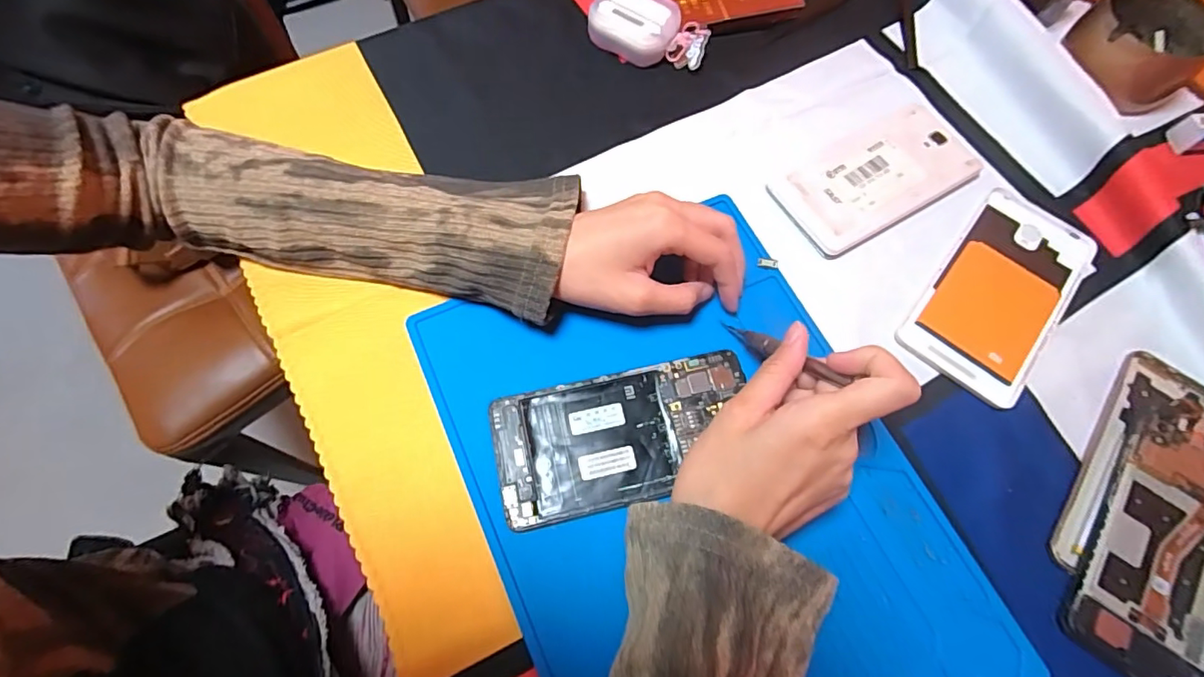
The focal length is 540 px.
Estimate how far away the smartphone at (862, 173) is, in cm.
38.0
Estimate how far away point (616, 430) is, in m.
0.301
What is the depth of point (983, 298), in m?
0.351
